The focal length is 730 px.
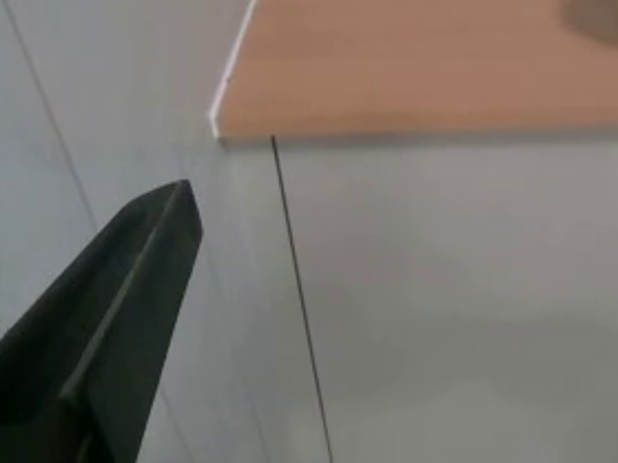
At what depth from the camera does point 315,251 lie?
0.588 meters

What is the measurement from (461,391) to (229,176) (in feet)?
1.119

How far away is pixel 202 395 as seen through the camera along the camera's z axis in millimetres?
467

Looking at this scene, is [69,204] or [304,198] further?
[304,198]

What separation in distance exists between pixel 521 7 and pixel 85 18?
0.397 meters

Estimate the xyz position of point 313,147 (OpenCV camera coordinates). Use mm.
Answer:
(5, -59, 516)

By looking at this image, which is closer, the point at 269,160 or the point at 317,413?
the point at 269,160

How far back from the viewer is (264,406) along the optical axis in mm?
638

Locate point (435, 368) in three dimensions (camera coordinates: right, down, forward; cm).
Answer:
(12.3, 13.2, 68.7)

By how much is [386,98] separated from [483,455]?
18.58 inches

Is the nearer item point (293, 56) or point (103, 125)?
point (103, 125)

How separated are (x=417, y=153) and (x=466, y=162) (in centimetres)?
3.7

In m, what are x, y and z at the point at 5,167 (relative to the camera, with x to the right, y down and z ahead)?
(-0.103, -0.022, 0.267)

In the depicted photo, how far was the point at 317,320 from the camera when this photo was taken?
0.648 meters

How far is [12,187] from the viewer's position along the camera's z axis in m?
0.269

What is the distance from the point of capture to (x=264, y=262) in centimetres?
59.8

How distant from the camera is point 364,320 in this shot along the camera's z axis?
64.3 centimetres

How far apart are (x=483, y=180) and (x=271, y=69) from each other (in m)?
0.175

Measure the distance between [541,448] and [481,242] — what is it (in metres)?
0.328

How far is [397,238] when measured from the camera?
576mm

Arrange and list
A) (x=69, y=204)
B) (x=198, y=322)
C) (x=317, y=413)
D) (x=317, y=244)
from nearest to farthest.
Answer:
(x=69, y=204) → (x=198, y=322) → (x=317, y=244) → (x=317, y=413)

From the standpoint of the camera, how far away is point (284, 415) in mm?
729

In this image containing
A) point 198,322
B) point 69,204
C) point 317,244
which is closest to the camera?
point 69,204
